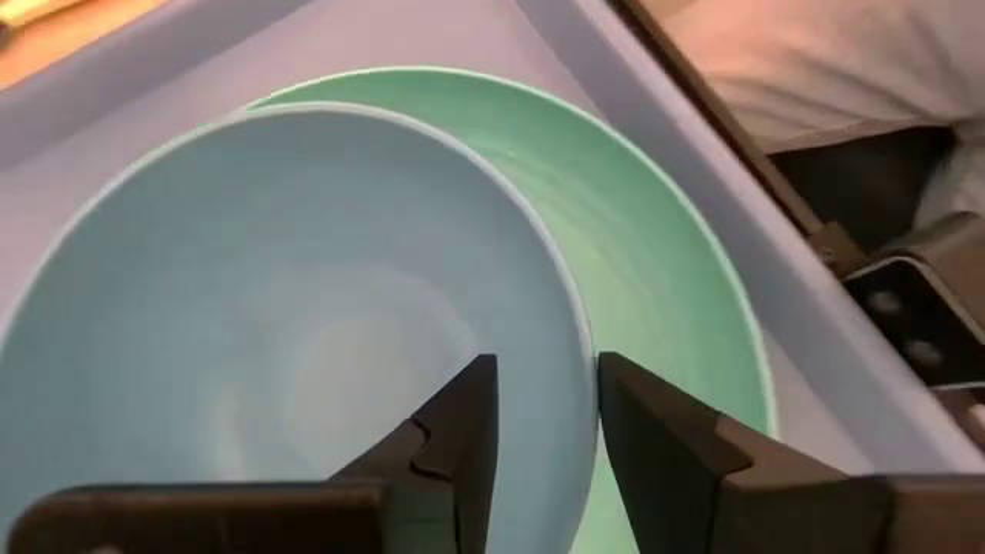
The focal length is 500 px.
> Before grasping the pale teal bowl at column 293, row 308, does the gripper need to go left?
Yes.
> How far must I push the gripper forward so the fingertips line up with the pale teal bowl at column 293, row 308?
3.7 centimetres ahead.
